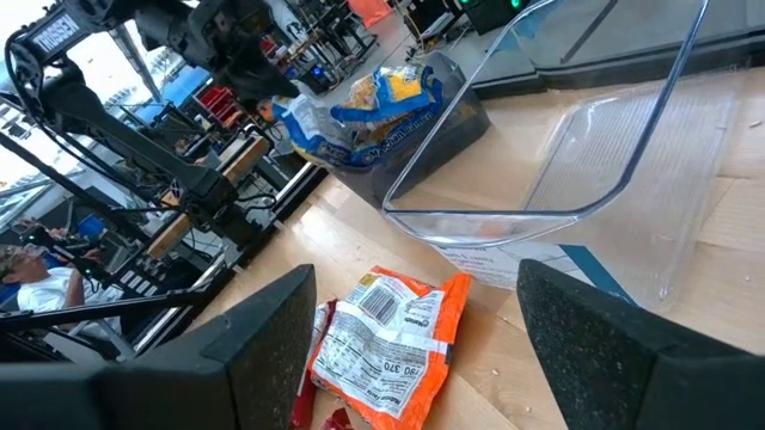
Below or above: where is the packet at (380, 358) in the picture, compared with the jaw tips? Below.
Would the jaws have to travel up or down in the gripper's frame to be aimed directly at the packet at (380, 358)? Down.
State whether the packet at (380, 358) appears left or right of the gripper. Left.
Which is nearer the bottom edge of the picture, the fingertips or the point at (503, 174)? The fingertips.
